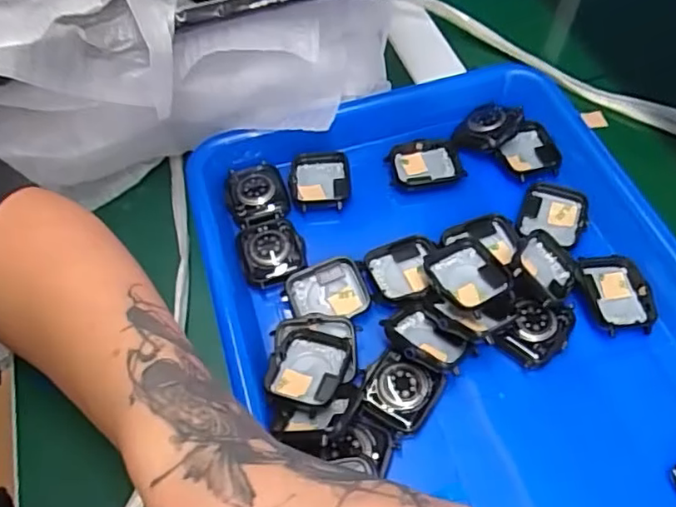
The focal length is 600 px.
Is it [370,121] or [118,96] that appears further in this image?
[370,121]

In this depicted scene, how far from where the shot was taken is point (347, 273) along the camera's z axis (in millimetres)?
348

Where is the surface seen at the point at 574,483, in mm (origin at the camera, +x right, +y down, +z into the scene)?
(117, 114, 291)

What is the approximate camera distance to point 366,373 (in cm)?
31.3

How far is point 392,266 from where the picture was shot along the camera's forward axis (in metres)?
0.36

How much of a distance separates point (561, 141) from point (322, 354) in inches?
8.46

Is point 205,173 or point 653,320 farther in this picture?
point 205,173

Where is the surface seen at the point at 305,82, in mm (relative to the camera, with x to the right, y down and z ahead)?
(-21, -108, 390)

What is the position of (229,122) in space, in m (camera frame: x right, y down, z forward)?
(-0.072, -0.085, 0.400)

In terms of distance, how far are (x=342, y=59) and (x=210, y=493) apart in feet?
1.01

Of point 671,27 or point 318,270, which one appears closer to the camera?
point 318,270

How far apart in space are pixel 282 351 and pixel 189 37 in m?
0.18

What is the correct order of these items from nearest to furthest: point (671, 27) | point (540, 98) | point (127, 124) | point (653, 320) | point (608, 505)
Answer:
point (608, 505) < point (653, 320) < point (127, 124) < point (540, 98) < point (671, 27)

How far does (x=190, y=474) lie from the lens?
0.530 ft

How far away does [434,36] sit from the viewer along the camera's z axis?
1.662ft

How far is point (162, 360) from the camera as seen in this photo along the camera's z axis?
7.80 inches

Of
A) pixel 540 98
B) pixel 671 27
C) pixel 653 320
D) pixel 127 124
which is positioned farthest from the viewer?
pixel 671 27

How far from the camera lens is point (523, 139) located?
404mm

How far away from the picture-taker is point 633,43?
3.552 ft

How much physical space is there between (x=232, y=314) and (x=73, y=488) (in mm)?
123

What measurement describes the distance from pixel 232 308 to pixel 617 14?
0.95 metres

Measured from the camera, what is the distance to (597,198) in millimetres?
369

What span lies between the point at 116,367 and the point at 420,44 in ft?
1.32
